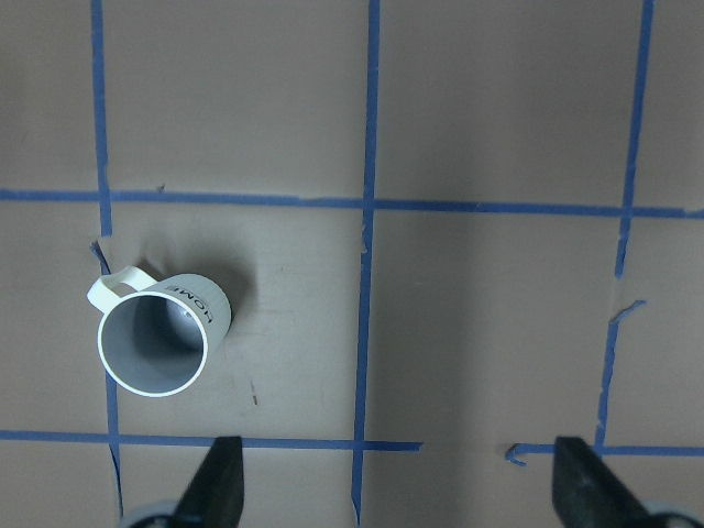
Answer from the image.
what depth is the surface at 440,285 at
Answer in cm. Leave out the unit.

41.2

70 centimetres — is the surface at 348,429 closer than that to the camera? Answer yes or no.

Yes

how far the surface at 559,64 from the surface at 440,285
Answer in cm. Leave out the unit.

18.8

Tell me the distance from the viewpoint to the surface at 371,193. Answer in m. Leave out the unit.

0.396

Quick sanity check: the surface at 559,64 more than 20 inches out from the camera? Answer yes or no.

No

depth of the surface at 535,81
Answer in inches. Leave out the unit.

15.0

